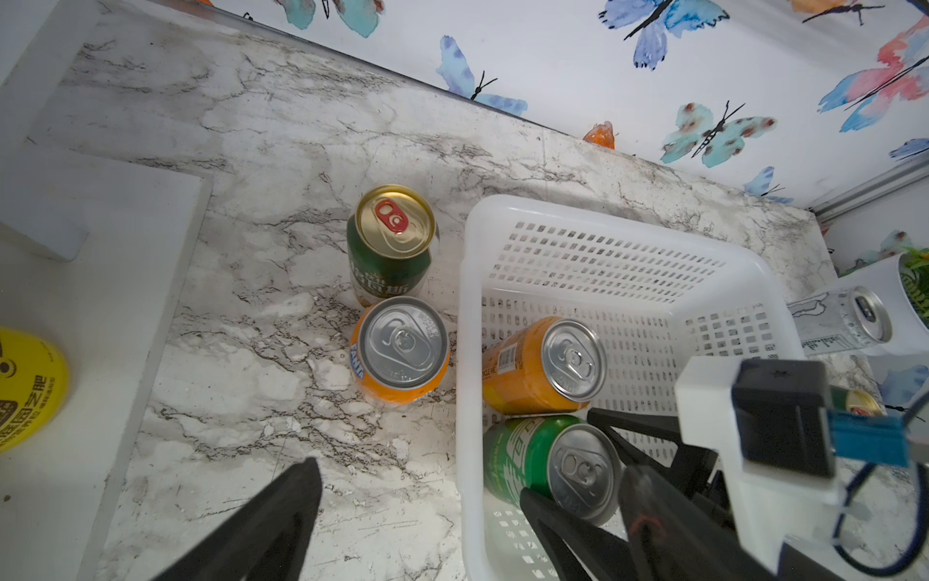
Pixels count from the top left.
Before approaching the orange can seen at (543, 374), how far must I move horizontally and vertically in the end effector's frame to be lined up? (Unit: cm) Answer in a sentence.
The alignment correction needed for the orange can seen at (543, 374) in gripper coordinates is 4.9 cm right and 5.1 cm down.
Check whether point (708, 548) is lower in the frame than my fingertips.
Yes.
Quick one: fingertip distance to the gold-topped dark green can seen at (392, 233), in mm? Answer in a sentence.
The gold-topped dark green can seen at (392, 233) lies roughly 160 mm from the fingertips.
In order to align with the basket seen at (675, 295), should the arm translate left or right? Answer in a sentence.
In the photo, the basket seen at (675, 295) is found to the right of the gripper.
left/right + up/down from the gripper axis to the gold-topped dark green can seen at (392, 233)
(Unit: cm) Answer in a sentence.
To line the gripper up with the gold-topped dark green can seen at (392, 233) in its own frame, it should move 5.1 cm left and 2.5 cm up.
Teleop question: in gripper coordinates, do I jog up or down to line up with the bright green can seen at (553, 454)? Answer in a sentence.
To aim directly at the bright green can seen at (553, 454), the end effector must shift, in its own frame, down.
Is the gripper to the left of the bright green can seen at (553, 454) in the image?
Yes
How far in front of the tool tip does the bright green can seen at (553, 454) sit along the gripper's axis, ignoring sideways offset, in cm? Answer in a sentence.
The gripper's remaining advance to be level with the bright green can seen at (553, 454) is 7.4 cm.
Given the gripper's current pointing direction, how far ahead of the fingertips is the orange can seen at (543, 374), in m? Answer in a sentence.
Only counting the approach direction, the orange can seen at (543, 374) is forward of the fingertip plane by 0.107 m.
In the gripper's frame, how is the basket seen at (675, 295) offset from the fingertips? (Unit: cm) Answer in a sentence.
The hand-frame displacement from the fingertips to the basket seen at (675, 295) is 24.9 cm right, 8.8 cm down and 28.8 cm forward.
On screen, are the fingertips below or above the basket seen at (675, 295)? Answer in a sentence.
The fingertips appear below the basket seen at (675, 295) in the photo.
